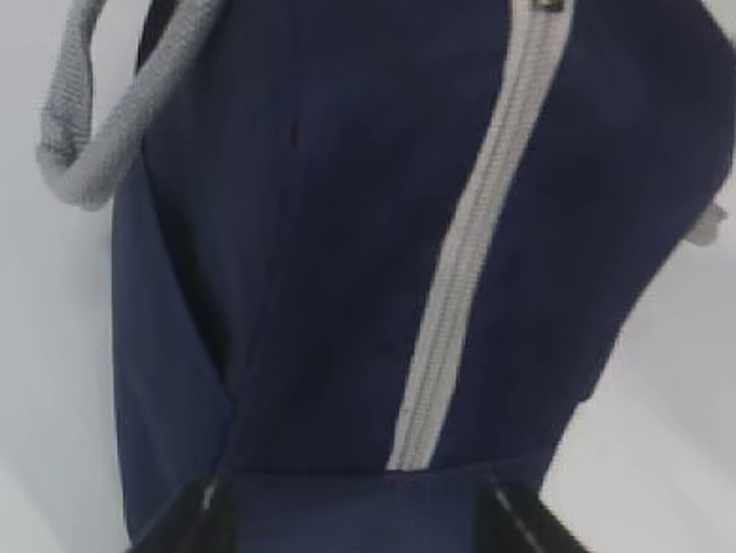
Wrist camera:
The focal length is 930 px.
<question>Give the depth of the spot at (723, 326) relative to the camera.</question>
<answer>19 inches</answer>
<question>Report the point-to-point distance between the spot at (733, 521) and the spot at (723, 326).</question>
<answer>4 inches</answer>
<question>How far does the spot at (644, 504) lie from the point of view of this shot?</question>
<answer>16 inches</answer>
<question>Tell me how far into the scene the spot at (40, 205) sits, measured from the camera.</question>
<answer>16 inches</answer>
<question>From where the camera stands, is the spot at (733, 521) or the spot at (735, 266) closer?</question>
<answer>The spot at (733, 521)</answer>
